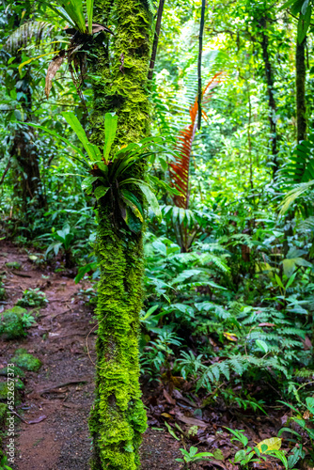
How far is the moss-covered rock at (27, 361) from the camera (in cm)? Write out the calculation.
Opposite edges: (15, 352), (39, 368)
Actual span ≈ 25.4 cm
Apparent span = √((39 − 15)² + (368 − 352)²) = 29 px
Focal length ≈ 320 px
Distance from the camera = focal length × actual span ÷ apparent span = 320 × 25.4 ÷ 29 = 280.3 cm
